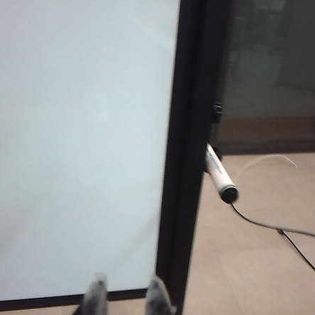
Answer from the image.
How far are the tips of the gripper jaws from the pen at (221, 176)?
Something like 19.7 centimeters.
